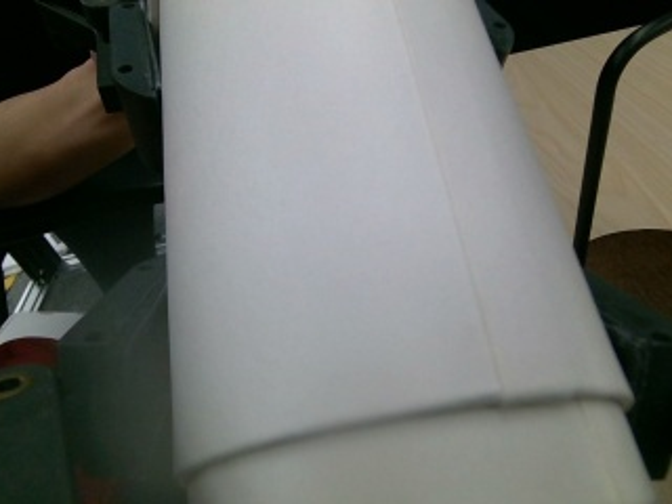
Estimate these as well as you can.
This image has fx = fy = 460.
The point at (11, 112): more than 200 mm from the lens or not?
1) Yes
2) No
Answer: 1
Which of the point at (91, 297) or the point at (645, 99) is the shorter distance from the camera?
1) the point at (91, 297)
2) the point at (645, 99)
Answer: 2
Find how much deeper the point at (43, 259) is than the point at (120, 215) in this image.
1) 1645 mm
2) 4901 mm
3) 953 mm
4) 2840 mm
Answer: 3
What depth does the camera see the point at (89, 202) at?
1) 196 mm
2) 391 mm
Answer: 2
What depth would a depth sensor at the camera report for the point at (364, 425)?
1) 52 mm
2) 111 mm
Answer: 1
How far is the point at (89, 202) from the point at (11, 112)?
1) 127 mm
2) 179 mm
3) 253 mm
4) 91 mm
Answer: 4
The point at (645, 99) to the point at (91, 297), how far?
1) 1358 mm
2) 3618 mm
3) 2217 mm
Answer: 1
